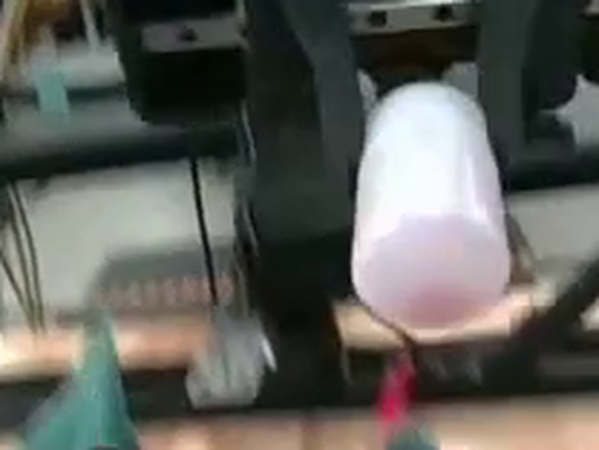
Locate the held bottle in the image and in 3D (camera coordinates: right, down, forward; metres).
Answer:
(436,203), at (0.028, -0.004, 0.200)

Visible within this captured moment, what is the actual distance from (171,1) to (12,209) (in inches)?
31.58

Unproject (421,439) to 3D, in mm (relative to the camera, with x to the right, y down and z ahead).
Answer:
(61, 109, 473)

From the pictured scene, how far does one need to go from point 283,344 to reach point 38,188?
1.501 feet

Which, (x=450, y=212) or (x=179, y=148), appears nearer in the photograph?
(x=450, y=212)

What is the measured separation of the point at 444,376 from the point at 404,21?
38.8 cm

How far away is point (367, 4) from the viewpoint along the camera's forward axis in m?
0.299

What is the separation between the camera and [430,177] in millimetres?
210

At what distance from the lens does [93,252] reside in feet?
10.584

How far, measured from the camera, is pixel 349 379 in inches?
26.15

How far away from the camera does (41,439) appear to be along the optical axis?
0.949 feet

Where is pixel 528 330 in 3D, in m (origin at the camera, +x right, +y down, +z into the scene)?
(0.149, 0.071, 0.631)

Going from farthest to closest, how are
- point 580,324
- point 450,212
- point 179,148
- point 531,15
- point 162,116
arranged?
point 179,148, point 580,324, point 162,116, point 531,15, point 450,212

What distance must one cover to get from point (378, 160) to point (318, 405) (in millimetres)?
455

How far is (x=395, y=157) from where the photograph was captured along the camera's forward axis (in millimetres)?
222

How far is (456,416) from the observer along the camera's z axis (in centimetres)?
63.1

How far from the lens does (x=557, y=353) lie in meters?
0.660
